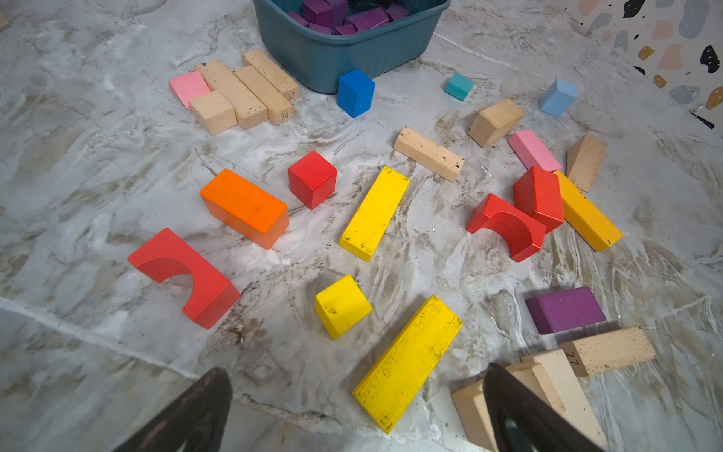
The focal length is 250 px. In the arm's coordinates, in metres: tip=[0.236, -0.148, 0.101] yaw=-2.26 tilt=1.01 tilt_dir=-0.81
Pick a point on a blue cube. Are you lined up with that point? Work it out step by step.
Blue cube: at (354, 93)
Going straight down, the gripper lands at: (334, 383)
Error right in the image ≈ 0.009 m
Error up in the image ≈ 0.244 m
Image right, in the arm's axes = (cos(yaw), sin(yaw)) = (cos(-2.26), sin(-2.26)) = (-0.636, -0.772)
Image up, in the arm's axes = (-sin(yaw), cos(yaw)) = (0.772, -0.636)
Move = error right × image right + error up × image up = 0.009 × (-0.636, -0.772) + 0.244 × (0.772, -0.636) = (0.183, -0.162) m
Target = tip + move = (0.236, -0.148) + (0.183, -0.162) = (0.419, -0.310) m
Length of the move = √(0.183² + (-0.162)²) = 0.244 m
Lined up (within 0.02 m)? 0.244 ≥ 0.02, so no
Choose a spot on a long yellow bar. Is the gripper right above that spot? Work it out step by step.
Long yellow bar: at (409, 361)
Going straight down, the gripper lands at: (334, 383)
Error right in the image ≈ 0.049 m
Error up in the image ≈ 0.012 m
Image right, in the arm's axes = (cos(yaw), sin(yaw)) = (cos(-2.26), sin(-2.26)) = (-0.636, -0.772)
Image up, in the arm's axes = (-sin(yaw), cos(yaw)) = (0.772, -0.636)
Move = error right × image right + error up × image up = 0.049 × (-0.636, -0.772) + 0.012 × (0.772, -0.636) = (-0.022, -0.045) m
Target = tip + move = (0.236, -0.148) + (-0.022, -0.045) = (0.214, -0.193) m
Length of the move = √((-0.022)² + (-0.045)²) = 0.050 m
Lined up (within 0.02 m)? 0.050 ≥ 0.02, so no
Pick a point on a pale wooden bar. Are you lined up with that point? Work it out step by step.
Pale wooden bar: at (610, 350)
Going straight down, the gripper lands at: (334, 383)
Error right in the image ≈ 0.219 m
Error up in the image ≈ 0.021 m
Image right, in the arm's axes = (cos(yaw), sin(yaw)) = (cos(-2.26), sin(-2.26)) = (-0.636, -0.772)
Image up, in the arm's axes = (-sin(yaw), cos(yaw)) = (0.772, -0.636)
Move = error right × image right + error up × image up = 0.219 × (-0.636, -0.772) + 0.021 × (0.772, -0.636) = (-0.123, -0.182) m
Target = tip + move = (0.236, -0.148) + (-0.123, -0.182) = (0.113, -0.330) m
Length of the move = √((-0.123)² + (-0.182)²) = 0.220 m
Lined up (within 0.02 m)? 0.220 ≥ 0.02, so no
